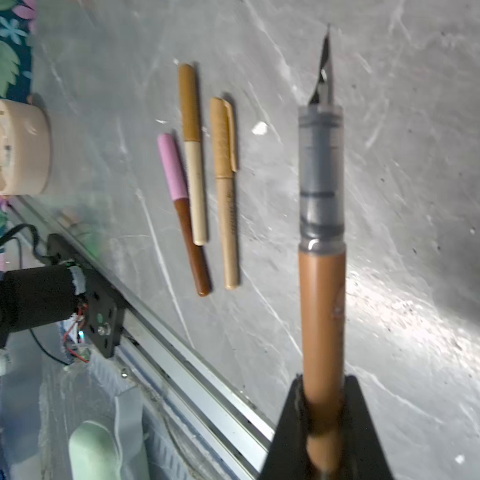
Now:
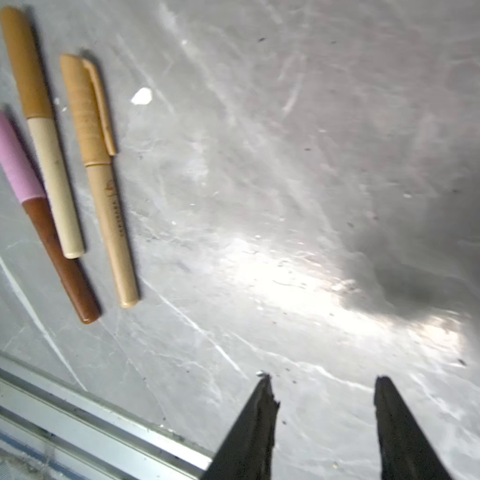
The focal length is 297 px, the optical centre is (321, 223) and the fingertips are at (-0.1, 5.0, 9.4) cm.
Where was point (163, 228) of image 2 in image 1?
[262, 231]
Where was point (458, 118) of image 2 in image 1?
out of view
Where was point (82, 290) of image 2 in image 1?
[202, 270]
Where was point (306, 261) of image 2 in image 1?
[371, 277]
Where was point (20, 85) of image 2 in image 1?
[183, 117]
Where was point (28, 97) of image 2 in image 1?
[187, 126]
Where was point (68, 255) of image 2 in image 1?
[196, 243]
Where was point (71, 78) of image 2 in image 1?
[215, 113]
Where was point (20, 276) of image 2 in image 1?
[165, 253]
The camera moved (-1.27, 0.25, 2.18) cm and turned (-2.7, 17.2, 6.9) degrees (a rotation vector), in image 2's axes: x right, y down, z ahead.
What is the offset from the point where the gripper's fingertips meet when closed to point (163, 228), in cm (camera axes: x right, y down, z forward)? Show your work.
Match in image 1: (262, 231)
Lens distortion: small
Without the rotation = (262, 231) rotated by (2.7, -17.2, -6.9) degrees = (161, 231)
Disparity in y = 231 − 228 = 3 px, too small to triangulate
Depth ≈ 17.3 cm
Right of the camera = (x − centre x) × depth ÷ focal length = (163 − 321) × 17.3 ÷ 297 = -9.2 cm
Down from the camera = (y − centre y) × depth ÷ focal length = (228 − 223) × 17.3 ÷ 297 = 0.3 cm
Offset = (right, down, depth) − fingertips = (-9.2, 0.3, 17.3) − (-0.1, 5.0, 9.4) = (-9.1, -4.7, 7.9) cm
Would the fingertips close on that exact spot? no
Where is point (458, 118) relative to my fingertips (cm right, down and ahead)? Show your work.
Match in image 1: out of view, so can't triangulate
Depth ≈ 13.0 cm
Right of the camera ≈ 6.0 cm
Down from the camera ≈ -4.3 cm
Offset = (right, down, depth) − fingertips = (6.0, -4.3, 13.0) − (-0.1, 5.0, 9.4) = (6.1, -9.3, 3.6) cm
Would the fingertips close on that exact spot? no
